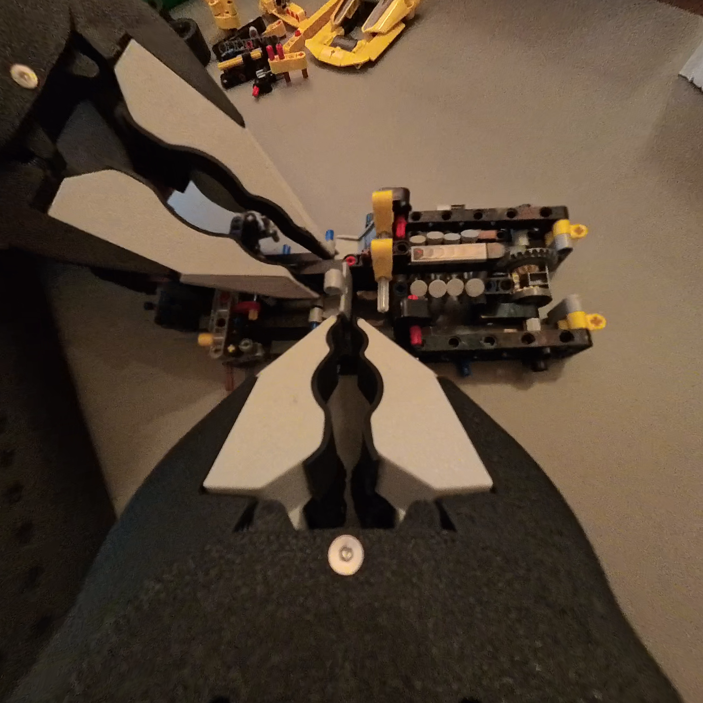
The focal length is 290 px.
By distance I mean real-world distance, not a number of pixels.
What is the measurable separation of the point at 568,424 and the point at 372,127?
23.9cm

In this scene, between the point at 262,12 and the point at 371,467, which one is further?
the point at 262,12

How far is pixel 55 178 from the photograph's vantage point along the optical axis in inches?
3.88

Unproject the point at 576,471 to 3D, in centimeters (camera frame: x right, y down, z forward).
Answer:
(10.3, 5.5, 13.5)

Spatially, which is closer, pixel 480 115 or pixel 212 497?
pixel 212 497

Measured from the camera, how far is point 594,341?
15.2cm

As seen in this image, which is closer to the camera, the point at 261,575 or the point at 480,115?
the point at 261,575

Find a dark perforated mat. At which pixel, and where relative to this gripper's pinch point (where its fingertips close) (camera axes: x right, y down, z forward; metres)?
(30, 380), offset (-0.191, 0.033, 0.024)

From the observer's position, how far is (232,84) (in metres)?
0.266

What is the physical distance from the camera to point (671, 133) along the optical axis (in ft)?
0.603

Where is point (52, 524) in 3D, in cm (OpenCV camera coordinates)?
(-14.5, 8.4, 14.3)

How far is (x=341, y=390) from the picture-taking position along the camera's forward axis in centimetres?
16.4

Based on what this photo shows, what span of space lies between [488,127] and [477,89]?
4.1 centimetres

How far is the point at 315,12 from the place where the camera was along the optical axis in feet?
0.941

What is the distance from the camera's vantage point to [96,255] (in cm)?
10.3

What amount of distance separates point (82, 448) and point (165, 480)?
0.155 m

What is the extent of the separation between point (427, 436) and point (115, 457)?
0.615ft

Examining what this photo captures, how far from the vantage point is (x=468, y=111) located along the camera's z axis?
0.708 feet
